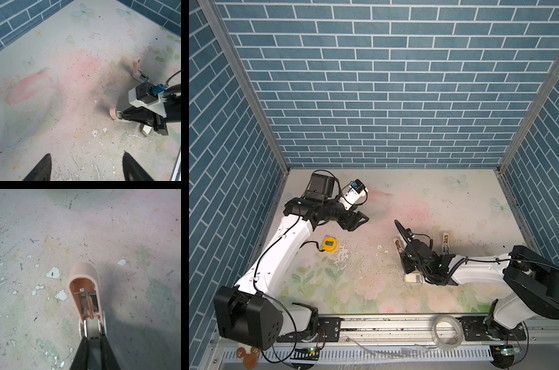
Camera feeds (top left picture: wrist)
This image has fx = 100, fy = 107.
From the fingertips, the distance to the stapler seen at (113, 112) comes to 24.1 centimeters.
